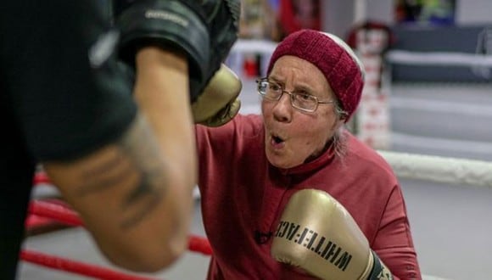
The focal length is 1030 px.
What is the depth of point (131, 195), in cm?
109.8
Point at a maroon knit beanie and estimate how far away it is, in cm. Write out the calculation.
Pixel: (327, 63)
Opposite edges: (290, 34), (361, 90)
Size in pixels = √((361 − 290)² + (90 − 34)²) = 90 px
True size ≈ 16.2 cm
Depth = focal length × true size / size in pixels = 1030 × 16.2 / 90 = 185.4 cm
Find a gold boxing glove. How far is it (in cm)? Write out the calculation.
Pixel: (218, 99)
Opposite edges: (204, 125), (233, 72)
Size in pixels = √((233 − 204)² + (125 − 72)²) = 60 px
True size ≈ 8.2 cm
Depth = focal length × true size / size in pixels = 1030 × 8.2 / 60 = 140.8 cm
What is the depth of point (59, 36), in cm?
104.7
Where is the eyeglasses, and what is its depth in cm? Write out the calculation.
Pixel: (294, 96)
Opposite edges: (258, 86), (332, 103)
Size in pixels = √((332 − 258)² + (103 − 86)²) = 76 px
True size ≈ 13.8 cm
Depth = focal length × true size / size in pixels = 1030 × 13.8 / 76 = 187.0 cm
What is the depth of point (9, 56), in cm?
104.8
